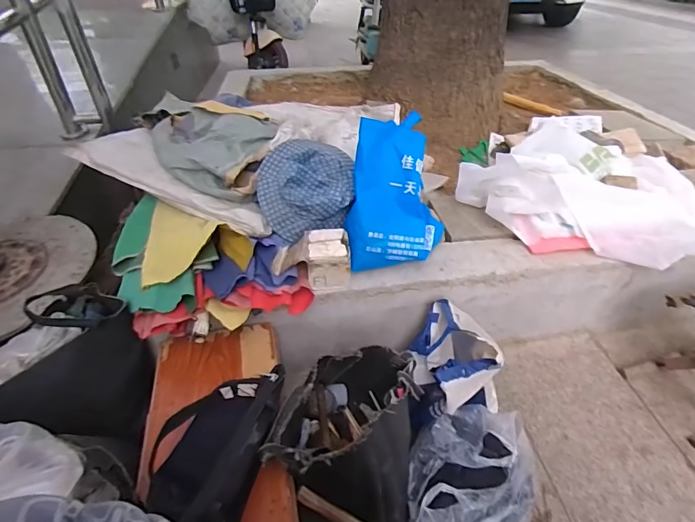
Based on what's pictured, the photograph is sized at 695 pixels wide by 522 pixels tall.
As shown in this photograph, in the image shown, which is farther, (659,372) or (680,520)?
(659,372)

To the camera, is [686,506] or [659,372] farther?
[659,372]

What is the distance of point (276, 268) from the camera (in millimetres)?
1031

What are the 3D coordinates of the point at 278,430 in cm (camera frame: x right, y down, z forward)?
(-11.7, 29.0, 73.9)

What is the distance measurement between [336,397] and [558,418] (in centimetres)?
53.2

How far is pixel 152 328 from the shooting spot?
0.937 meters

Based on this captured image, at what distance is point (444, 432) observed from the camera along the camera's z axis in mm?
864

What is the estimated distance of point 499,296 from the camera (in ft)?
3.547

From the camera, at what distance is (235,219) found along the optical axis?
106.8cm

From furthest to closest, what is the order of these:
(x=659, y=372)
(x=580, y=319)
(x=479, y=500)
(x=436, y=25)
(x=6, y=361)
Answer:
(x=436, y=25)
(x=580, y=319)
(x=659, y=372)
(x=6, y=361)
(x=479, y=500)

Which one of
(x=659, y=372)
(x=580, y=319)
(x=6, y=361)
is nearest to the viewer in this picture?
(x=6, y=361)

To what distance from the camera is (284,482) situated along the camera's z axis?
28.28 inches

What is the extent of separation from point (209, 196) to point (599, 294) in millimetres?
1066

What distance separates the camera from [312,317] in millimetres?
1022

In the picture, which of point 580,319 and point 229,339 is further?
point 580,319

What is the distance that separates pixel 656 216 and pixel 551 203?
261 mm

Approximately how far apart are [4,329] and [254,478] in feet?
2.715

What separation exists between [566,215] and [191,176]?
3.226 ft

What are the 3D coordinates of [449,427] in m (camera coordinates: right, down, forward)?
(0.210, 0.340, 0.868)

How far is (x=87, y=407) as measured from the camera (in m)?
0.994

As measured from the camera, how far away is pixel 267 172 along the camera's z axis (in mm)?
1084

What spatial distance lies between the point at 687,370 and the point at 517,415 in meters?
0.568

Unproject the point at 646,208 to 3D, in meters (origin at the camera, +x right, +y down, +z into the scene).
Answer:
(0.780, -0.138, 1.058)
